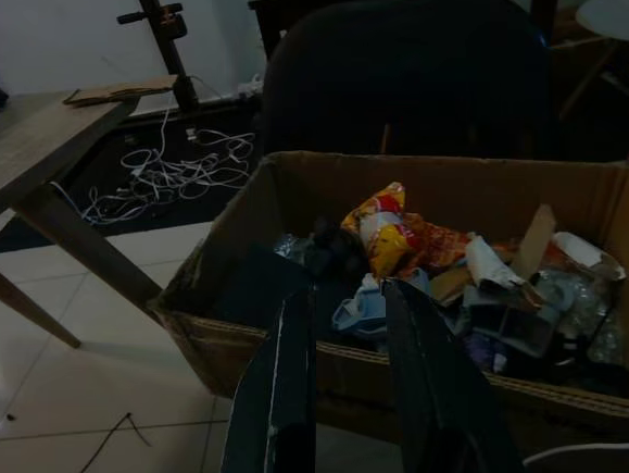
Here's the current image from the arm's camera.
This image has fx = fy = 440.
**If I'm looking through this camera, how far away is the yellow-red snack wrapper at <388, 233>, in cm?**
Estimated at 52.7 cm.

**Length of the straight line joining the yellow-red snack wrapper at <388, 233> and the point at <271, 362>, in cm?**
Looks like 45.9 cm.

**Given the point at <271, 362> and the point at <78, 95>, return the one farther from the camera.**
The farther one is the point at <78, 95>.

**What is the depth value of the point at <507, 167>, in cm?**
About 56.5 cm.

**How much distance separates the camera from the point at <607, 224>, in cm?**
I'd estimate 54.6 cm.

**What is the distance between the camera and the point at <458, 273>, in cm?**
About 51.3 cm.

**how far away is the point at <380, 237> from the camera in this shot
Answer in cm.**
Depth: 52.9 cm.

